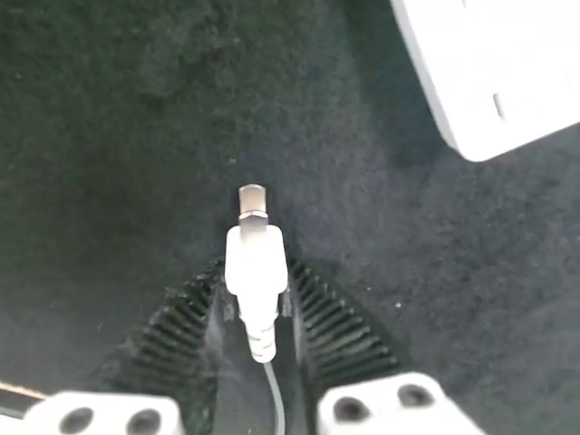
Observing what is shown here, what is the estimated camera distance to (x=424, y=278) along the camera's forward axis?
0.400ft

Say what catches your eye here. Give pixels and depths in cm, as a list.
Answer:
- outlet socket [489, 73]: 7.7 cm
- white two-prong plug [256, 258]: 10.6 cm

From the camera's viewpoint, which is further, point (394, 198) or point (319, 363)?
point (394, 198)

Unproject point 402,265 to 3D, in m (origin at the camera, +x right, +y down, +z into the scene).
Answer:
(0.034, 0.016, 0.120)

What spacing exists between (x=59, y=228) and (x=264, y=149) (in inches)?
2.49

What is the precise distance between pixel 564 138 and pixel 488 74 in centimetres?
4.0

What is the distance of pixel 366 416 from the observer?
0.07 metres

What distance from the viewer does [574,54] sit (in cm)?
7.3

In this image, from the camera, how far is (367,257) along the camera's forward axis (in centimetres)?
11.9

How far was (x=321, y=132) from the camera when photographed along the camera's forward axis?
102 millimetres

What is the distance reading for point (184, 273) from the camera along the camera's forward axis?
0.12 metres

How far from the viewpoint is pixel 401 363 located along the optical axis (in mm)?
86

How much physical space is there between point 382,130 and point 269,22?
0.120 feet

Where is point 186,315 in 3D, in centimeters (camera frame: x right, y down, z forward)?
(-2.4, 2.5, 10.0)

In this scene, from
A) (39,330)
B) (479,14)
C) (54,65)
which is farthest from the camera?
(39,330)

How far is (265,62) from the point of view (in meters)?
0.10

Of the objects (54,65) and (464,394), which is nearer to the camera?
(54,65)
